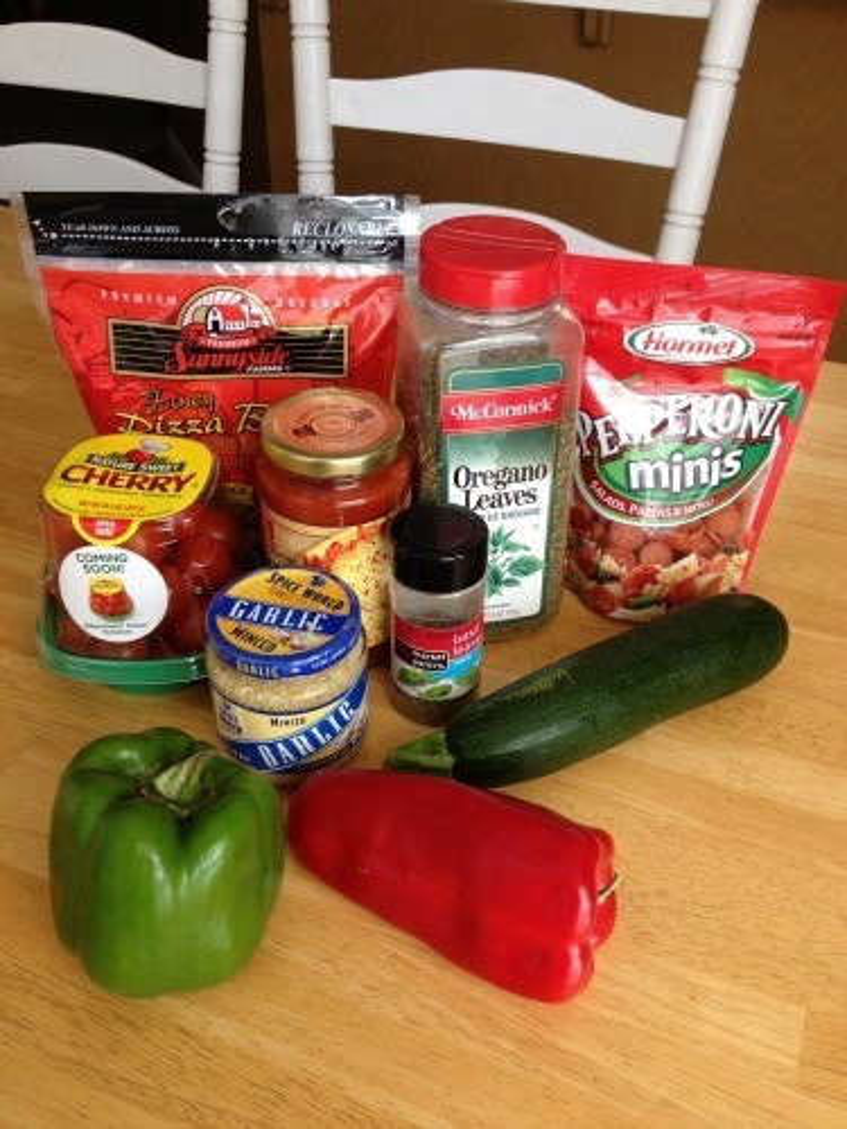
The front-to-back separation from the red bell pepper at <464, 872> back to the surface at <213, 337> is 4.7 in.
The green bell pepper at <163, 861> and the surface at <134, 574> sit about 5.5 in from each other.
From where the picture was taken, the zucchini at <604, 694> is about 27.9 in away.
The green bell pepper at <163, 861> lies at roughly 24.4 in from the camera.
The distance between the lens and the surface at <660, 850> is 27.1 in.
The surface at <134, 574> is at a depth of 27.8 in.
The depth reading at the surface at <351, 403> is 29.2 in.
